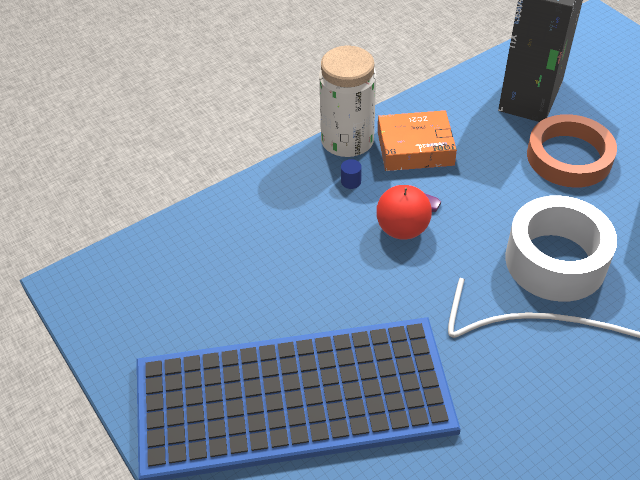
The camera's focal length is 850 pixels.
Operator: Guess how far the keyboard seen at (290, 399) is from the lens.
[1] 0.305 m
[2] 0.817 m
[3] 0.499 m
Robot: 2
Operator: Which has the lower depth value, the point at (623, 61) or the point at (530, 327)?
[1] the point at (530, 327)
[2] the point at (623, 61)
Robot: 1
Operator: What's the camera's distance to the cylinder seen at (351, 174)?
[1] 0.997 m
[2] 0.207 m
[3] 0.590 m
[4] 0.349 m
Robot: 1
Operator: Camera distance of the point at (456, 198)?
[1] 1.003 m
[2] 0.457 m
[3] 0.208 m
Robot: 1
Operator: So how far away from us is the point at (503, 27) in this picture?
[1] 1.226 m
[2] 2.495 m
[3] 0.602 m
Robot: 2
